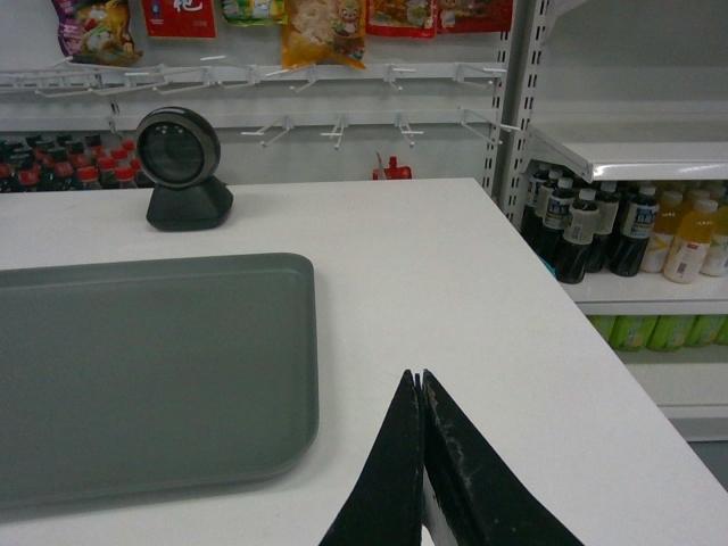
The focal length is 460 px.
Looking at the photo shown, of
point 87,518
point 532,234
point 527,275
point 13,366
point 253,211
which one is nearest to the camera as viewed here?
point 87,518

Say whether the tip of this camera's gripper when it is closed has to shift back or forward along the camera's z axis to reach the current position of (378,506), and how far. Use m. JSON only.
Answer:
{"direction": "back", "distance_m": 0.037}

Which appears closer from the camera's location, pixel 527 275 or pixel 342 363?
pixel 342 363

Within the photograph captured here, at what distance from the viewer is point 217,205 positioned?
558 mm

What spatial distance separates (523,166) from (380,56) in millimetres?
448

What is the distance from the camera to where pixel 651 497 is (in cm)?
25.8

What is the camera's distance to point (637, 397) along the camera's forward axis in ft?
1.062

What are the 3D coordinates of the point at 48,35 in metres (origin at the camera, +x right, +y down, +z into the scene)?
(-0.687, -0.519, 0.958)

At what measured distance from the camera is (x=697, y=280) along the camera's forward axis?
3.410 ft

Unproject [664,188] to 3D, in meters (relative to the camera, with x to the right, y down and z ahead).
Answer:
(0.663, -0.211, 1.029)

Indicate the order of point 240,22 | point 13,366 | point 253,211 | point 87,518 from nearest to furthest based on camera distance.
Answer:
point 87,518 → point 13,366 → point 253,211 → point 240,22

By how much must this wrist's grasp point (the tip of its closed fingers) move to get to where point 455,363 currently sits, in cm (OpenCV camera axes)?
(5.5, 4.2, 25.4)

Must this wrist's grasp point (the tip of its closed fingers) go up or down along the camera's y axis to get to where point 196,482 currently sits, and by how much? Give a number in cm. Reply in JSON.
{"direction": "down", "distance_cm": 9.1}

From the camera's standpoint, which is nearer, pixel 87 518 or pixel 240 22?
pixel 87 518

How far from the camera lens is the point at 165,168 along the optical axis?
1.765 feet

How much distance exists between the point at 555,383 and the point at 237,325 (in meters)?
0.260

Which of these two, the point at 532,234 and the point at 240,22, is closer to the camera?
the point at 240,22

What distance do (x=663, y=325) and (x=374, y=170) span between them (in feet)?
2.779

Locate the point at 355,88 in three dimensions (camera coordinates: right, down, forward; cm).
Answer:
(-4.0, -44.4, 104.3)

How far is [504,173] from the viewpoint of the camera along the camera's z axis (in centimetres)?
119.2

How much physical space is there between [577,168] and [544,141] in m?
0.193

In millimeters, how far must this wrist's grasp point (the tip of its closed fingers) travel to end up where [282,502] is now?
192

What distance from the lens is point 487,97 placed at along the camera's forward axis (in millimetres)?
1080

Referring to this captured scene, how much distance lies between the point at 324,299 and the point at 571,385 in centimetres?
22.2

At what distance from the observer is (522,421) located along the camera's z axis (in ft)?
1.003

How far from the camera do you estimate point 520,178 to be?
3.866 feet

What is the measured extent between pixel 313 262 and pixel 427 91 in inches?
28.82
